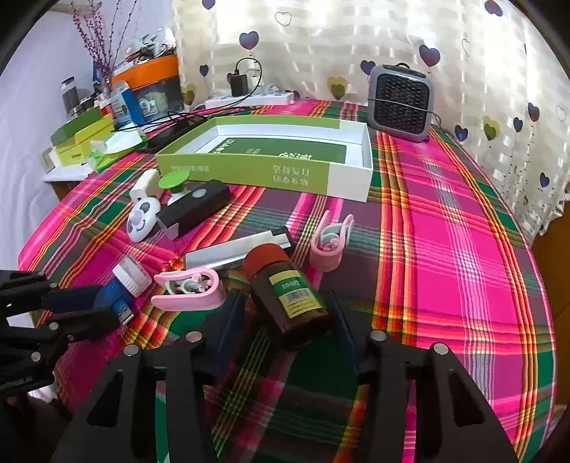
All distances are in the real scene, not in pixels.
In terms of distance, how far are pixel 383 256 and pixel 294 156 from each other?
16.8cm

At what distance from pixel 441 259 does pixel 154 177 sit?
277 mm

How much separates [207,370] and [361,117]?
0.506 meters

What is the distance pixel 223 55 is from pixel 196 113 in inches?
9.07

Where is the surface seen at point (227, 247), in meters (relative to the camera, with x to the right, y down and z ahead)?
(-0.038, 0.006, 0.148)

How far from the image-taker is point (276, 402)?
0.283 feet

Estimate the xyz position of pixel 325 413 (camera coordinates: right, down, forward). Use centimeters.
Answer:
(2.0, 8.5, 8.0)

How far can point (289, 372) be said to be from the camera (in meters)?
0.098

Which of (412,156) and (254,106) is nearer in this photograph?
(412,156)

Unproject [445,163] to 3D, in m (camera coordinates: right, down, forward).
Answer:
(0.257, -0.120, 0.263)

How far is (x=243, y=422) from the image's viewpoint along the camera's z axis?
0.078m

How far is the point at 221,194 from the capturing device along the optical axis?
17.8cm

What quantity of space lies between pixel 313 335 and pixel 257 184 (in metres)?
0.156

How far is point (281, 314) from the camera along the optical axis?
90 millimetres

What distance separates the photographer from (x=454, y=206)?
0.186 m

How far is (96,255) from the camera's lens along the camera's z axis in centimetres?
15.8

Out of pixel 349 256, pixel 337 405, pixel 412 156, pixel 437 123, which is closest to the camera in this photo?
pixel 337 405

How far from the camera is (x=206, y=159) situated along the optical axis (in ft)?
0.663

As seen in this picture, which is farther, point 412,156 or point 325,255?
point 412,156

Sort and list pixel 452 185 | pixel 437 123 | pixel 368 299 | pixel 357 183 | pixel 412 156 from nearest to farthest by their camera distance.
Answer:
pixel 368 299 < pixel 357 183 < pixel 452 185 < pixel 412 156 < pixel 437 123

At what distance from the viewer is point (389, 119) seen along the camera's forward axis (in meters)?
0.302

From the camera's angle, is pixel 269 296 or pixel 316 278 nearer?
pixel 269 296

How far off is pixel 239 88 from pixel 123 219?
50.7cm
